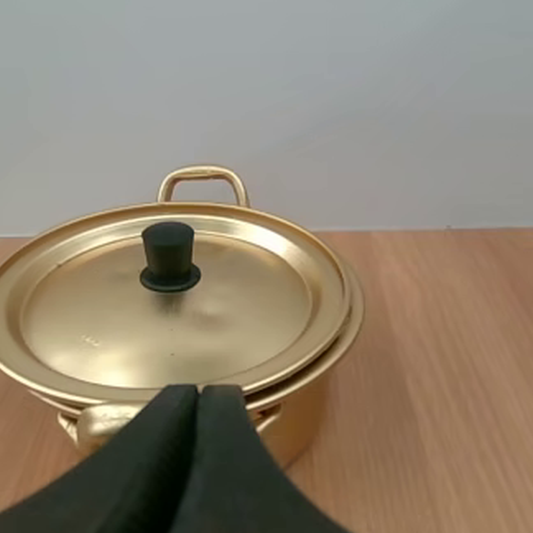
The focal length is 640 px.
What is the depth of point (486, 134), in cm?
45.9
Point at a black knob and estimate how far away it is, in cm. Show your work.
Location: (170, 272)
Endpoints: (170, 222), (170, 291)
Span in pixels = 291 - 222 = 69 px
True span ≈ 3.1 cm
Depth = focal length * true span / span in pixels = 640 * 3.1 / 69 = 28.8 cm
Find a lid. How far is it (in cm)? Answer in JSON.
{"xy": [130, 301], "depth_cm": 28.4}
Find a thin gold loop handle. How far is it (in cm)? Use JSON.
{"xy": [191, 173], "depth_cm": 39.4}
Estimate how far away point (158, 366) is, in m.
0.244
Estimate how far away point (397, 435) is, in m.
0.307
